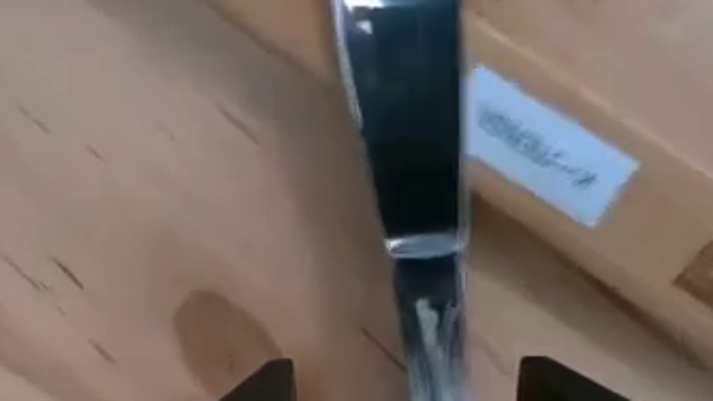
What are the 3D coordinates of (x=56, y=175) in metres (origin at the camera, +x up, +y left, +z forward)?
(0.004, 0.053, 0.122)

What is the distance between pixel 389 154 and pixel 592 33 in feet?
0.125

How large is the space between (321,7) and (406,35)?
0.050 ft

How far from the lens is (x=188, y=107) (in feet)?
0.388

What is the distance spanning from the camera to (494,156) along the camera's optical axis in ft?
0.353

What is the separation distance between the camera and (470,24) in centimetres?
10.5

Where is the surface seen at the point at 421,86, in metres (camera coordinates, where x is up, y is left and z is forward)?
(0.016, -0.009, 0.102)

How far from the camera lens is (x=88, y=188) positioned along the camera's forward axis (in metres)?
0.122

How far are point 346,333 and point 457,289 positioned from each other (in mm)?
22

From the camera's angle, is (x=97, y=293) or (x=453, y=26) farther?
(x=97, y=293)

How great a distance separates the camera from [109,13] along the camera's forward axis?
117mm

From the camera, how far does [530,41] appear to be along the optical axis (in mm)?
112

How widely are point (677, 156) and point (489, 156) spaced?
0.029 metres

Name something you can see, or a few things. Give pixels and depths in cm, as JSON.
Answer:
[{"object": "pale wooden handle", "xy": [660, 199], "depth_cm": 10.8}, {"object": "silver table knife", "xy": [404, 199], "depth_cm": 10.7}]

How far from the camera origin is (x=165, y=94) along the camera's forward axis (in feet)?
0.388

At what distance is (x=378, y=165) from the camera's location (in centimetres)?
10.5
